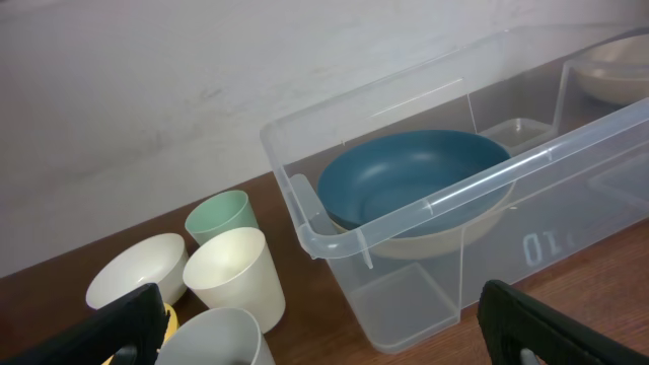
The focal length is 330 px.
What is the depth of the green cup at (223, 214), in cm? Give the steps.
True size ≈ 8.2 cm
Opposite edges: (185, 226), (251, 206)
Apparent size = √((251 - 185)² + (226 - 206)²) = 69 px
Distance = focal length × true size / apparent size = 330 × 8.2 / 69 = 39.2 cm
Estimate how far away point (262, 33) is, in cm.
53.5
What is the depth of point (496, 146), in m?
0.35
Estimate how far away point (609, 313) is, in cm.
23.7
